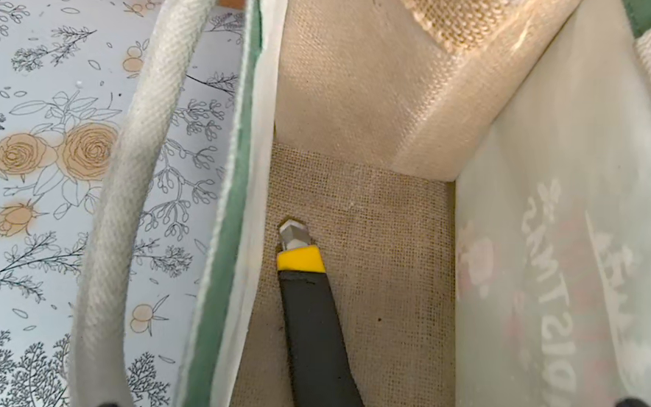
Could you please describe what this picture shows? The picture shows the inside of an open woven bag with a hand tool lying at the bottom, beside a white surface decorated with a floral pattern.
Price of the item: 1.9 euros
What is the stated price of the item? The stated price of the item is 1.9 euros.
Let me know whether point (470, 341) is farther from the camera than 10 cm. yep
What's the camera depth reading for point (41, 145)? No need to be exact. 33 cm
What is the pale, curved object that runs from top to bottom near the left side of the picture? It is a rope-like handle of the bag.
Estimate the camera's range to the black-and-yellow knife @ (325, 377). No need to be exact. 30 cm
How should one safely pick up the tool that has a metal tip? It should be held by its handle, with the fingers kept clear of the metal tip.
